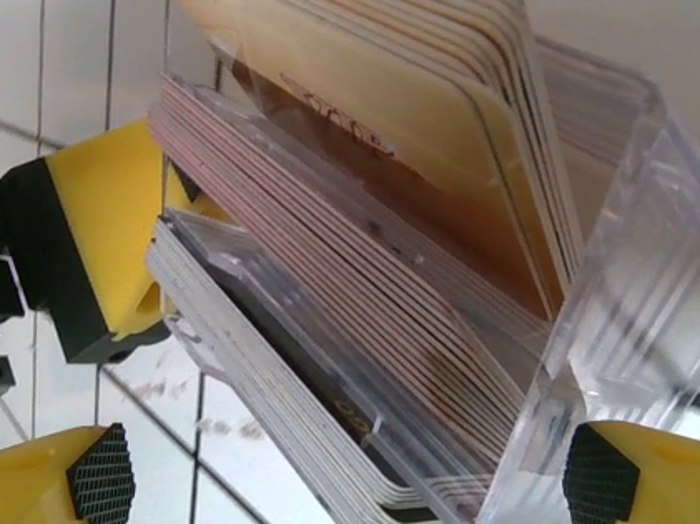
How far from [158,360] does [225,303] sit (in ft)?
0.557

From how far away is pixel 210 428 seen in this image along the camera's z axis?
9.90 inches

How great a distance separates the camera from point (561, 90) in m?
0.111

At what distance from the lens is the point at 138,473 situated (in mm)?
305

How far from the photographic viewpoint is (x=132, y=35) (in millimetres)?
275

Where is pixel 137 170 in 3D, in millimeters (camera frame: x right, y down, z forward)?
(-55, -24, 167)

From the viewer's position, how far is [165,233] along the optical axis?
0.467 ft

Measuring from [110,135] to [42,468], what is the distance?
0.116 metres

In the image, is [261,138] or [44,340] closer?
[261,138]

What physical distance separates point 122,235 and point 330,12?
0.104 metres

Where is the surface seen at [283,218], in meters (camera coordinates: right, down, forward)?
(-0.011, -0.007, 0.107)

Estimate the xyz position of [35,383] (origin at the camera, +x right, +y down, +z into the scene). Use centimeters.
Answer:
(-19.9, 7.7, 41.5)

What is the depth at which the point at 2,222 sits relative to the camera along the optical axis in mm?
185

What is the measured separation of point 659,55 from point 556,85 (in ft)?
0.073

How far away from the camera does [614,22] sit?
12.2cm

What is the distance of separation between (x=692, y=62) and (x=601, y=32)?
0.061ft

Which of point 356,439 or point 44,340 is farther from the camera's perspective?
point 44,340

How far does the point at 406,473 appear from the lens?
0.094m

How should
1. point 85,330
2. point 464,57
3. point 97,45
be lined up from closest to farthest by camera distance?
point 464,57, point 85,330, point 97,45

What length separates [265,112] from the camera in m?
0.124

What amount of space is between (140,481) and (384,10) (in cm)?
28.0

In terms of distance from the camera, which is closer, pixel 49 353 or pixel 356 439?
pixel 356 439

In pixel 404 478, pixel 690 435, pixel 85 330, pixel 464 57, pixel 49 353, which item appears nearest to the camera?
pixel 464 57
